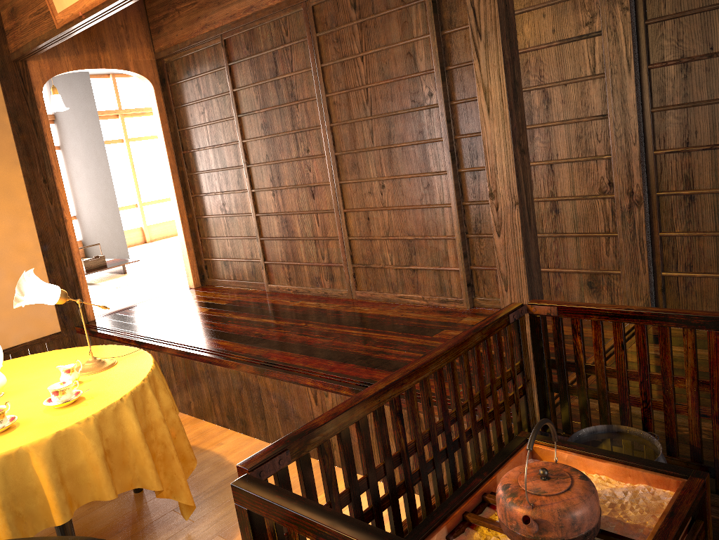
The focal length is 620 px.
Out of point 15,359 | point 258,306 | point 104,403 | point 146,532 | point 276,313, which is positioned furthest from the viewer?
point 258,306

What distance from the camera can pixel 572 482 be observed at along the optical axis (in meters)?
1.19

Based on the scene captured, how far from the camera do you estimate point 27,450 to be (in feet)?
6.85

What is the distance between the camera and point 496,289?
3.63 m

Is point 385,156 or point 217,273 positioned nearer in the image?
point 385,156

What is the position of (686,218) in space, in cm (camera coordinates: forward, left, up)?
(285, -150, 15)

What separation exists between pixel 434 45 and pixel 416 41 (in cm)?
14

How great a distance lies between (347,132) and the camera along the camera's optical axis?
160 inches

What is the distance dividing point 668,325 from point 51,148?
4.46 m

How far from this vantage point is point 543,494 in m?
1.17

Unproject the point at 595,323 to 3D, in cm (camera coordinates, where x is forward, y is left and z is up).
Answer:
(184, -70, -21)

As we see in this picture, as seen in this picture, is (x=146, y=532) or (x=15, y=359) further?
(x=15, y=359)

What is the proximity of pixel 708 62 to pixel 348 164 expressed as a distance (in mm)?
2153

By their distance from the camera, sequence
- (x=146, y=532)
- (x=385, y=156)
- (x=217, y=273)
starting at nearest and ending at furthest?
(x=146, y=532) → (x=385, y=156) → (x=217, y=273)

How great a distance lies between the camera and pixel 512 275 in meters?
2.11

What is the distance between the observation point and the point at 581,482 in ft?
3.91

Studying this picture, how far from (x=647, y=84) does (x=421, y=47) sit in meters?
1.26

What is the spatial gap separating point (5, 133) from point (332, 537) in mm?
4475

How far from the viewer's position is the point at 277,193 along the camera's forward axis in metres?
4.67

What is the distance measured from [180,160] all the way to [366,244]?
2211 millimetres

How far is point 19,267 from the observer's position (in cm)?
453

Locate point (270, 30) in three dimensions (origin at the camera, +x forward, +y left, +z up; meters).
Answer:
(4.32, 0.62, 1.53)

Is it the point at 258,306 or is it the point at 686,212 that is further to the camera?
the point at 258,306
